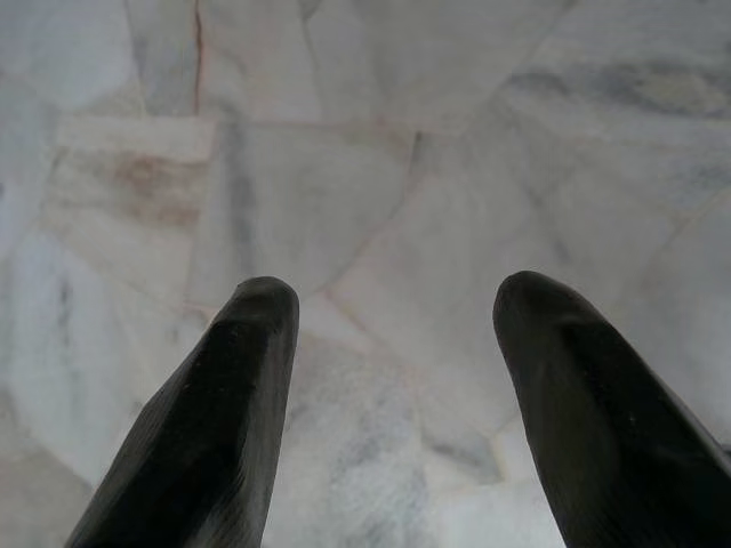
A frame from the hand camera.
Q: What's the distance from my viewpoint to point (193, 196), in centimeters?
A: roughly 80.1 cm
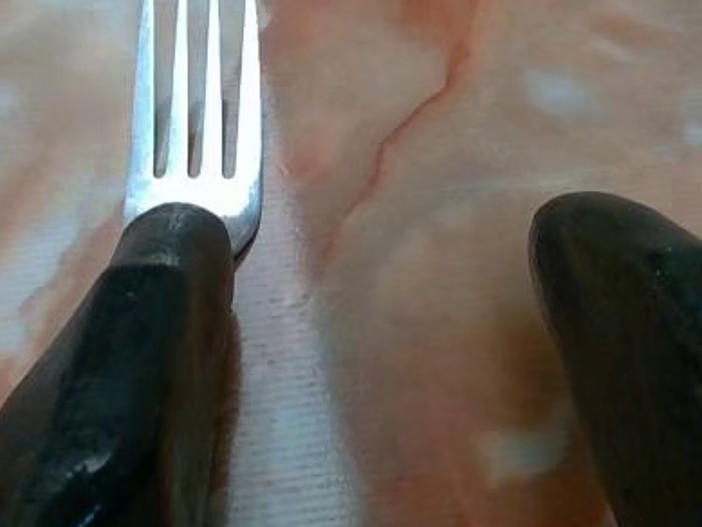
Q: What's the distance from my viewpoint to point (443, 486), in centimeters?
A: roughly 10.4 cm
